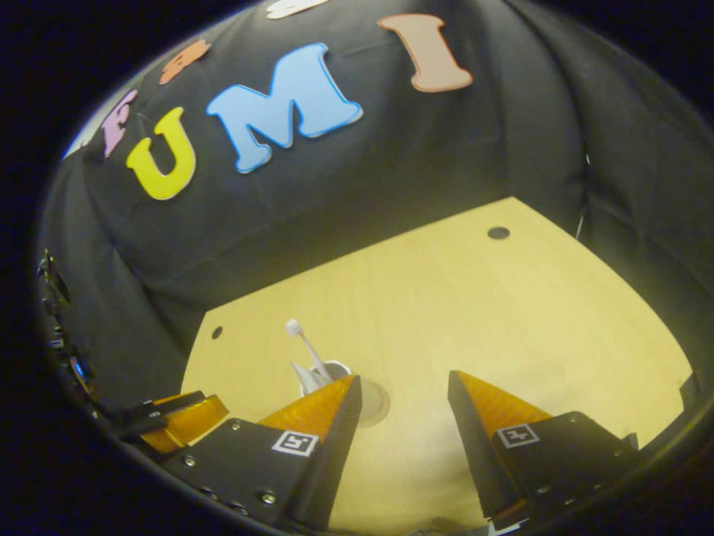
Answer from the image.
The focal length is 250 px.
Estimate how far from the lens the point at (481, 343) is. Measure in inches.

Approximately 11.9 inches.

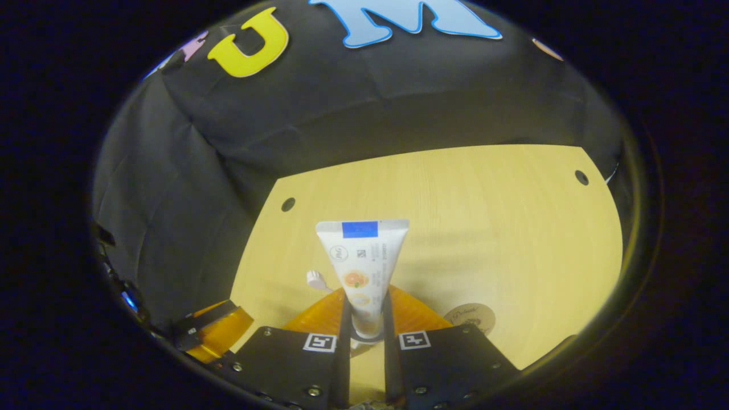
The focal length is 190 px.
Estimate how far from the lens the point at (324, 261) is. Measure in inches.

Approximately 14.5 inches.

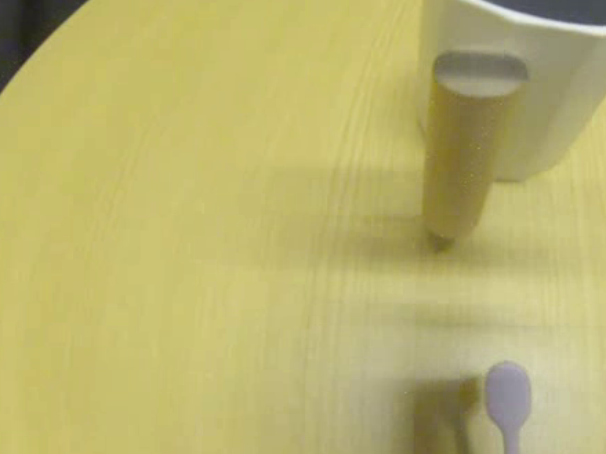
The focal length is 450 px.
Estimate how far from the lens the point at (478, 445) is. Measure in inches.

Approximately 5.9 inches.

